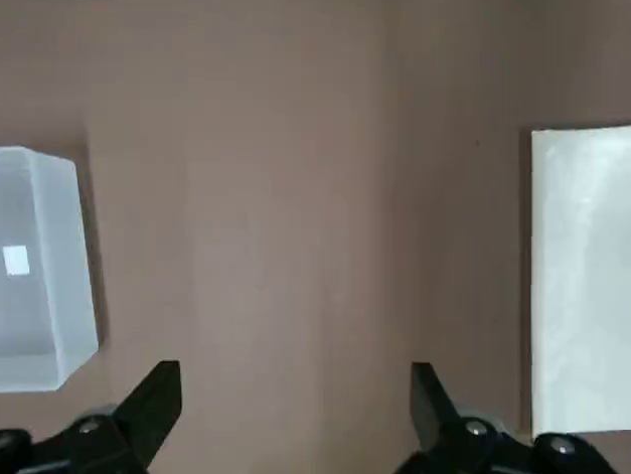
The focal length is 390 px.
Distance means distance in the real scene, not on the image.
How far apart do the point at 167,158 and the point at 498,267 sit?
519 millimetres

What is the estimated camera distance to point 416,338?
596mm

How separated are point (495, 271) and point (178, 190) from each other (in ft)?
1.605

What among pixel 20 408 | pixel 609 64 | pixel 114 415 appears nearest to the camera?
pixel 114 415

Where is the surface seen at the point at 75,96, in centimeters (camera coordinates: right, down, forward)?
(-35.2, -20.7, 57.4)

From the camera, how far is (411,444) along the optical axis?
2.013 feet

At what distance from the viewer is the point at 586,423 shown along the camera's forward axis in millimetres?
600

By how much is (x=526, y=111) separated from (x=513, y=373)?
395 mm

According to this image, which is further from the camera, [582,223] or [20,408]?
[20,408]

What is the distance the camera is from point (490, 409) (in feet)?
1.980

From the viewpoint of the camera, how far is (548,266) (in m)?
0.575

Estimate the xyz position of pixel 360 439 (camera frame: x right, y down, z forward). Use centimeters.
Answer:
(7.2, 32.3, 61.5)

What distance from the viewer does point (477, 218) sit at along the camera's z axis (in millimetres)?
574

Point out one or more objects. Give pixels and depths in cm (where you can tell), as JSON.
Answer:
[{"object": "cloth", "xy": [590, 276], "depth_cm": 57.5}, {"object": "bin", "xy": [39, 272]}]

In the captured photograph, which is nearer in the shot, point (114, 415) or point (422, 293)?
point (114, 415)

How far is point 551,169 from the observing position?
0.561 metres

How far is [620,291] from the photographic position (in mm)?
576

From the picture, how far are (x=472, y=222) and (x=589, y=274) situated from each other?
0.634ft
